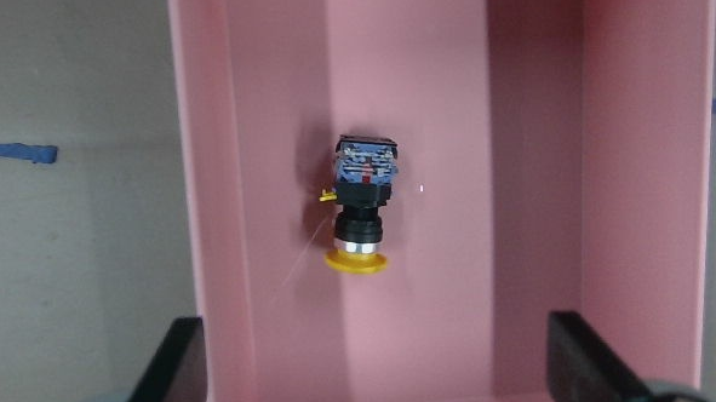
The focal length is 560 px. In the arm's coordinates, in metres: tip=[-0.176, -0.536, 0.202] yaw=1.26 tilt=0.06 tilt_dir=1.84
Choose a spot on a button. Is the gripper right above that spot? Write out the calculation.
Button: at (361, 202)
Where the gripper would land: (338, 202)
Error right in the image ~ 0.013 m
Error up in the image ~ 0.000 m
Image right, in the arm's axes = (cos(yaw), sin(yaw)) = (cos(1.26), sin(1.26)) = (0.306, 0.952)
Image up, in the arm's axes = (-sin(yaw), cos(yaw)) = (-0.952, 0.306)
Move = error right * image right + error up * image up = 0.013 * (0.306, 0.952) + 0.000 * (-0.952, 0.306) = (0.004, 0.012) m
Goal = tip + move = (-0.176, -0.536) + (0.004, 0.012) = (-0.172, -0.524) m
Length of the move = sqrt(0.004**2 + 0.012**2) = 0.013 m
Lined up (within 0.02 m)? 0.013 < 0.02, so yes
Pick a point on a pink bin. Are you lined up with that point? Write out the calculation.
Pink bin: at (208, 197)
Where the gripper would land: (338, 202)
Error right in the image ~ -0.066 m
Error up in the image ~ 0.015 m
Image right, in the arm's axes = (cos(yaw), sin(yaw)) = (cos(1.26), sin(1.26)) = (0.306, 0.952)
Image up, in the arm's axes = (-sin(yaw), cos(yaw)) = (-0.952, 0.306)
Move = error right * image right + error up * image up = -0.066 * (0.306, 0.952) + 0.015 * (-0.952, 0.306) = (-0.034, -0.058) m
Goal = tip + move = (-0.176, -0.536) + (-0.034, -0.058) = (-0.210, -0.594) m
Length of the move = sqrt((-0.034)**2 + (-0.058)**2) = 0.067 m
Lined up (within 0.02 m)? 0.067 >= 0.02, so no
